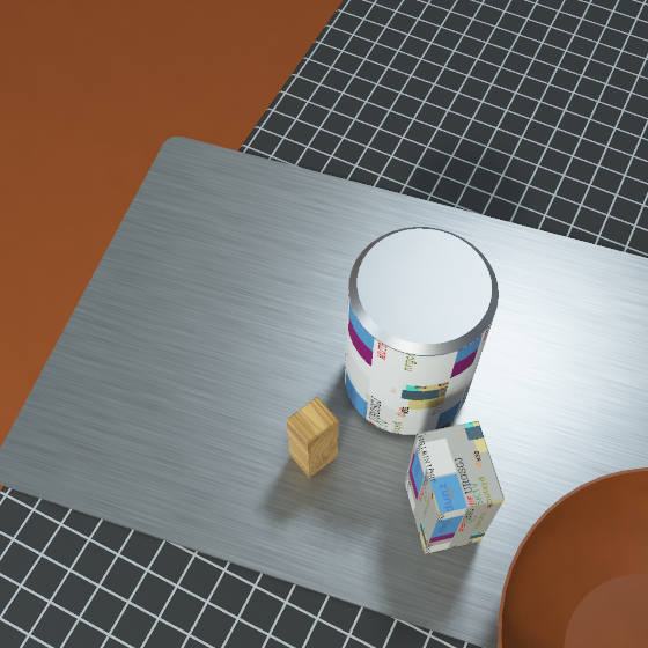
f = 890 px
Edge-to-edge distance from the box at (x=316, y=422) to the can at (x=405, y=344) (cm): 2.6
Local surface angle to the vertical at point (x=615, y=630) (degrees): 90
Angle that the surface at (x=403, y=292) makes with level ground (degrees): 0
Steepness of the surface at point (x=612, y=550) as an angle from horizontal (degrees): 40
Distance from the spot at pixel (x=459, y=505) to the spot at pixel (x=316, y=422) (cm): 8.7
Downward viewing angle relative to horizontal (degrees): 61
